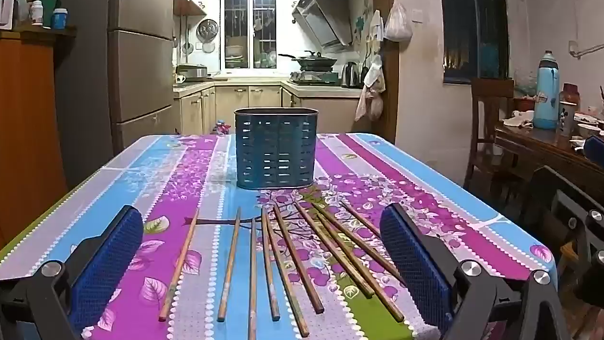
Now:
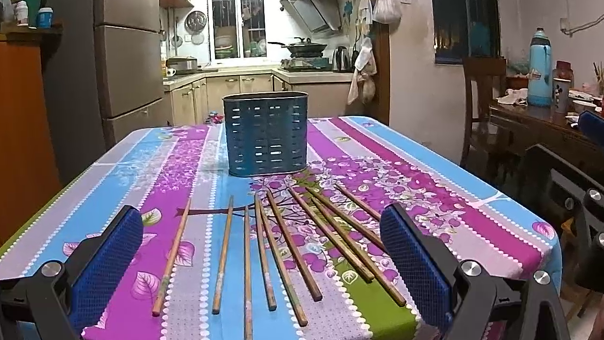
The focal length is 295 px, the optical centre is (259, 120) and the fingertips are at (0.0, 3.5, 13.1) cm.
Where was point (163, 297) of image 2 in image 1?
[169, 303]
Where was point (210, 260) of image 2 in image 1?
[216, 270]
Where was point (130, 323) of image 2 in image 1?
[137, 327]
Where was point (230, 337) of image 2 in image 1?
out of view
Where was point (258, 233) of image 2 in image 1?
[264, 246]
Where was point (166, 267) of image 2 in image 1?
[173, 274]
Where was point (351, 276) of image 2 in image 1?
[352, 291]
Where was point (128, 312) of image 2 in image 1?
[135, 316]
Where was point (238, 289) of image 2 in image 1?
[243, 298]
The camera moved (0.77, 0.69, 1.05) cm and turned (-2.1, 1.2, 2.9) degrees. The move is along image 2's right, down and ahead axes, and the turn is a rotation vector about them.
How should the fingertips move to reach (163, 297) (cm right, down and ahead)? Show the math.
Same point in image 1: (169, 303)
Lens distortion: too large to triangulate
Depth ≈ 23.8 cm
Right of the camera ≈ -9.4 cm
Down from the camera ≈ 17.2 cm
From the fingertips = (right, down, depth) - fingertips = (-9.4, 17.2, 23.8) - (0.0, 3.5, 13.1) = (-9.4, 13.7, 10.7) cm
Between the fingers? no
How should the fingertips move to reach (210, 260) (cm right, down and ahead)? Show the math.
Same point in image 1: (216, 270)
Lens distortion: too large to triangulate
Depth ≈ 30.2 cm
Right of the camera ≈ -5.6 cm
Down from the camera ≈ 15.8 cm
From the fingertips = (right, down, depth) - fingertips = (-5.6, 15.8, 30.2) - (0.0, 3.5, 13.1) = (-5.6, 12.3, 17.1) cm
Between the fingers? no
